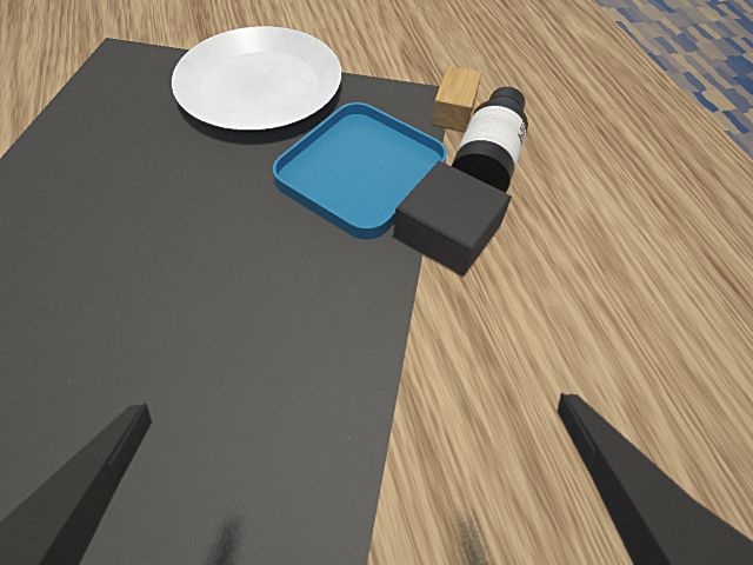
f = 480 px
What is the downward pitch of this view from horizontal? 58°
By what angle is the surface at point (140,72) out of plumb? 90°
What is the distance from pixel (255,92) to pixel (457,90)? 17.7 cm
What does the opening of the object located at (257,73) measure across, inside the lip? 14.5 cm
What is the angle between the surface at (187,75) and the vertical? 58°
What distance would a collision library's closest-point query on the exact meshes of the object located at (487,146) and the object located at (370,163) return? 0.9 cm
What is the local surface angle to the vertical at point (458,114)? 0°
